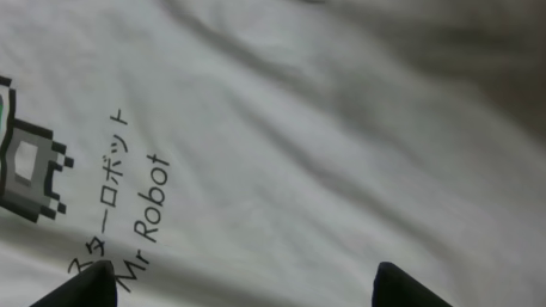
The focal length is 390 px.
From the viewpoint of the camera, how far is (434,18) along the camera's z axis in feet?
0.557

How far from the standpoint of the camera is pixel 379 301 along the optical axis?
94mm

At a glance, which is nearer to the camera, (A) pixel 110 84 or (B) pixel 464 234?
(B) pixel 464 234

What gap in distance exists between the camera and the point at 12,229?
24.0cm

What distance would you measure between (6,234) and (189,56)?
173 mm

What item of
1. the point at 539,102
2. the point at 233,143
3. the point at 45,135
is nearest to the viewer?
the point at 539,102

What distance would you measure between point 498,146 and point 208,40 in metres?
0.141

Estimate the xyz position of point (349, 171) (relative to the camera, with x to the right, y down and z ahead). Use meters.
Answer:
(0.035, 0.008, 0.183)

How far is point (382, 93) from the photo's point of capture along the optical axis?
17.7 centimetres

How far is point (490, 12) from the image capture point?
6.47 inches

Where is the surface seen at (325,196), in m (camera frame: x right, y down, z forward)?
(0.024, 0.020, 0.186)

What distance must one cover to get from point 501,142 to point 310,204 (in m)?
0.085

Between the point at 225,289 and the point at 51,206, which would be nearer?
the point at 225,289

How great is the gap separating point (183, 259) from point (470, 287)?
138mm

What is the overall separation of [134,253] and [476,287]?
172 millimetres

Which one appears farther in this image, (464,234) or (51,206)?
(51,206)

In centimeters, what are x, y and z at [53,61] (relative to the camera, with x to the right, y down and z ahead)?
(-13.3, -5.6, 22.4)

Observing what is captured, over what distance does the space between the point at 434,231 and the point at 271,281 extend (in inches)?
3.15

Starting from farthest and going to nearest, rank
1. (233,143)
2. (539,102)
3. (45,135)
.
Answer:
(45,135)
(233,143)
(539,102)

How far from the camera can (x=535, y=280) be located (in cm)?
16.6

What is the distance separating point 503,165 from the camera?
0.167m

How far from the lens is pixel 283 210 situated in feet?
0.630

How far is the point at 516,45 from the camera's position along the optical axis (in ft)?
0.534
